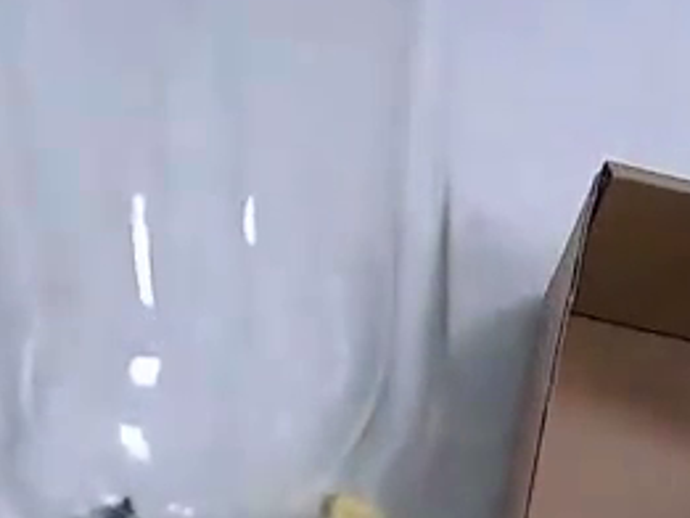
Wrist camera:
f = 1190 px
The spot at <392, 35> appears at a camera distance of 38.7 centimeters.
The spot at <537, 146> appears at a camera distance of 37.2 centimeters.
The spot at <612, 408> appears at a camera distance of 31.3 centimeters.
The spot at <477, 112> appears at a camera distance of 37.9 centimeters.
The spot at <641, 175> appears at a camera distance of 28.4 centimeters.
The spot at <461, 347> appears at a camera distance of 32.1 centimeters.
